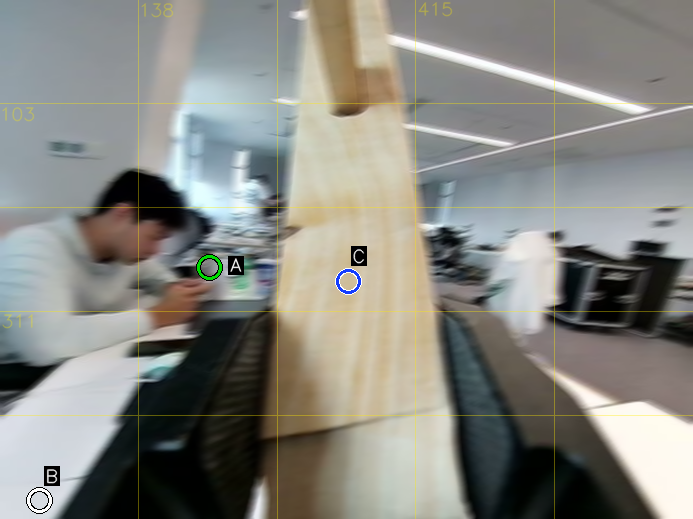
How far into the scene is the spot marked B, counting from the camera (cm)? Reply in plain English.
37.1 cm or so.
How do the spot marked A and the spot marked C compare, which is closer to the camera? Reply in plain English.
the spot marked C
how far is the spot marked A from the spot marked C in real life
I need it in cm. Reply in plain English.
That's roughly 127.6 cm.
